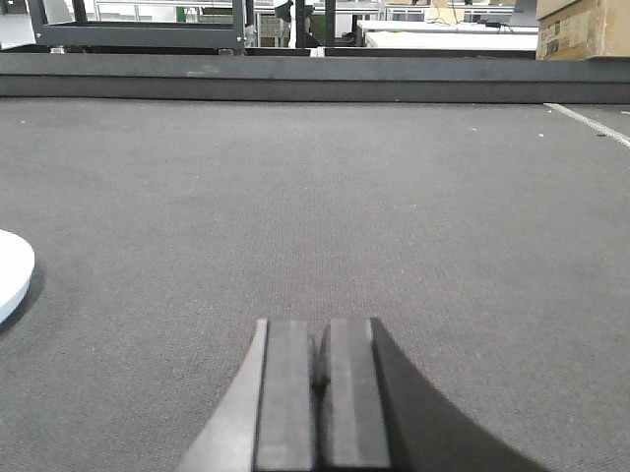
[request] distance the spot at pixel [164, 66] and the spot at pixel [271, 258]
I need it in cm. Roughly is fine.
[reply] 69cm
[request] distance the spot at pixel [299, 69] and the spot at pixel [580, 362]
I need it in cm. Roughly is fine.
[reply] 79cm
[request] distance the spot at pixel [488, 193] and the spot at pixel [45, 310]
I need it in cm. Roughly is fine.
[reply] 45cm
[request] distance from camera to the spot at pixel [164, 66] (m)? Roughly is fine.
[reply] 0.97m
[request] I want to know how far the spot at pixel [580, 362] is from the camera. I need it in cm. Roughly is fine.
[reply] 31cm
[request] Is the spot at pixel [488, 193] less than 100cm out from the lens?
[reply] yes
